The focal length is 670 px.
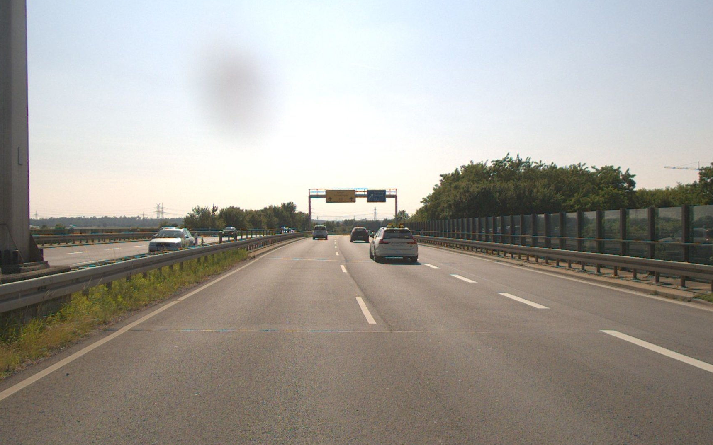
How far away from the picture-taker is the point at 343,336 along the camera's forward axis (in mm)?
9443

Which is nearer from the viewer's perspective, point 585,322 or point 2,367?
point 2,367

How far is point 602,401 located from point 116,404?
4.26 m

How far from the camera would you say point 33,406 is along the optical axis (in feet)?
18.5

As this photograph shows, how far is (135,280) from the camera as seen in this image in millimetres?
13398

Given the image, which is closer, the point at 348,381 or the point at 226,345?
the point at 348,381

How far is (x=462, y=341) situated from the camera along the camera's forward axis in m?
8.97

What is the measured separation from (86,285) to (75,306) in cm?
34

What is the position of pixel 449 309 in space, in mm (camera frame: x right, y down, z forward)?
(1768, 1573, 12688)

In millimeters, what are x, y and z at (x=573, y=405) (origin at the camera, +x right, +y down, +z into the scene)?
(1907, 1536, 5882)

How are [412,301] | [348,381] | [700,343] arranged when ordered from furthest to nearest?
1. [412,301]
2. [700,343]
3. [348,381]

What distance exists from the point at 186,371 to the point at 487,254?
100.0 ft

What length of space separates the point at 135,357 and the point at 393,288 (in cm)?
972

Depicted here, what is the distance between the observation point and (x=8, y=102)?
28.6ft

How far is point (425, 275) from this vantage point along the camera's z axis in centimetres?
2170

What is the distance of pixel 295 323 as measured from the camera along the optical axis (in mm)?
10385

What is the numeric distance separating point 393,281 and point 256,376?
12319 mm

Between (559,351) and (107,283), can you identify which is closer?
(559,351)

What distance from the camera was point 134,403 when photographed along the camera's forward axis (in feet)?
18.9

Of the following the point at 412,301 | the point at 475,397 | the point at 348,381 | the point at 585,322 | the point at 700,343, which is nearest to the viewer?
the point at 475,397

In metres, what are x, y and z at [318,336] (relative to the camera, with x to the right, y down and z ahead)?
(-0.53, 1.51, 9.32)

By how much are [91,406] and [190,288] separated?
10469mm

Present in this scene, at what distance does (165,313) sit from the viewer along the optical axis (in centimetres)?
1138
